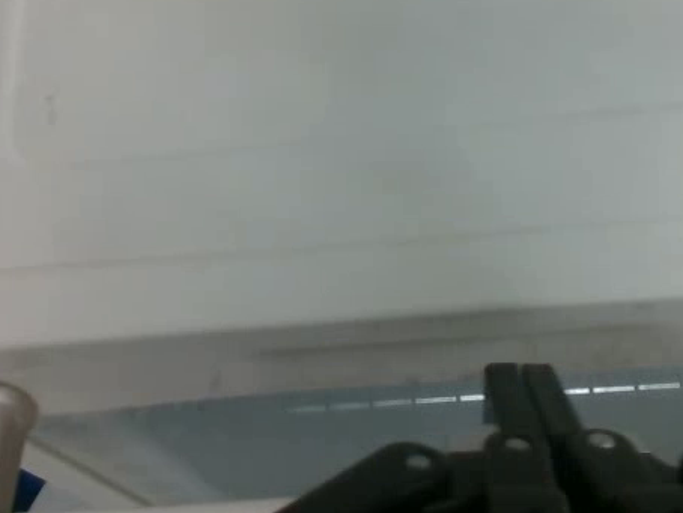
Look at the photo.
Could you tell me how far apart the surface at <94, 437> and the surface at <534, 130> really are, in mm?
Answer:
~192 millimeters.
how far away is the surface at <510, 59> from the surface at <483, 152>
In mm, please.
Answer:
~30 millimeters.
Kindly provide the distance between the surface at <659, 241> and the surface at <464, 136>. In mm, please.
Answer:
~57 millimeters.
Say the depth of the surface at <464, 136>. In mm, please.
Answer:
~239 millimeters.
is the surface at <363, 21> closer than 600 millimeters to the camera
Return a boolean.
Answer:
True
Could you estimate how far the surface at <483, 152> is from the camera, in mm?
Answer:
~237 millimeters.
